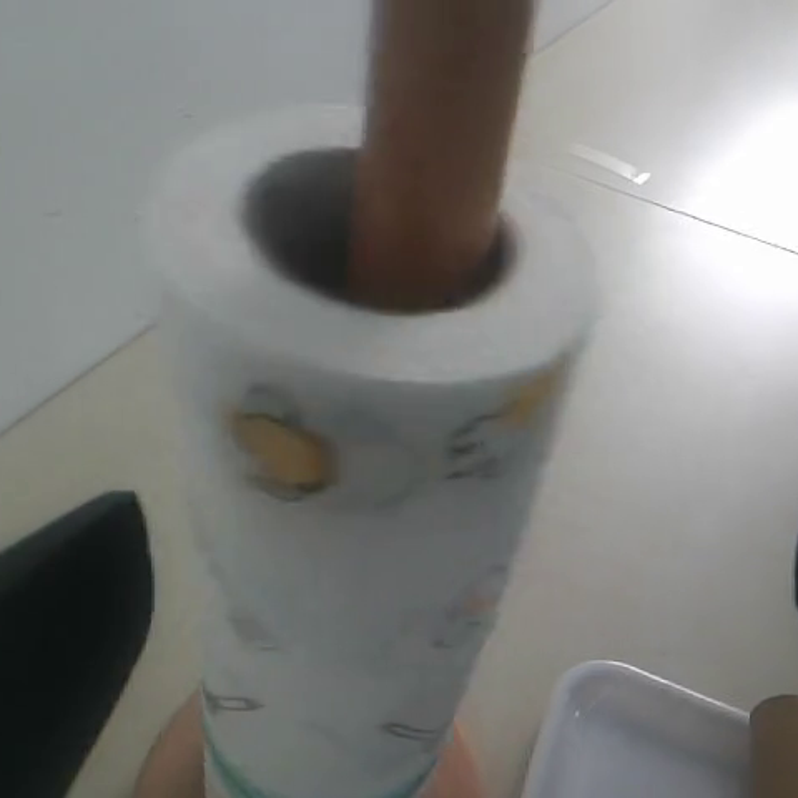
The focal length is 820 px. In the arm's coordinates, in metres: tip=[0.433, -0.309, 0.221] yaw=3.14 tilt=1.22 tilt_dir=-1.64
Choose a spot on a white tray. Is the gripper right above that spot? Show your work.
White tray: pixel (622, 735)
Spot straight below the gripper: below the image
Gap right in the image ≈ 0.104 m
Gap up in the image ≈ 0.095 m
Image right, in the arm's axes = (cos(yaw), sin(yaw)) = (cos(3.14), sin(3.14)) = (-1.000, 0.002)
Image up, in the arm's axes = (-sin(yaw), cos(yaw)) = (-0.002, -1.000)
Move = gap right × image right + gap up × image up = 0.104 × (-1.000, 0.002) + 0.095 × (-0.002, -1.000) = (-0.104, -0.095) m
Goal = tip + move = (0.433, -0.309) + (-0.104, -0.095) = (0.329, -0.404) m
Distance to move = √((-0.104)² + (-0.095)²) = 0.141 m
Lined up (within 0.02 m)? 0.141 ≥ 0.02, so no
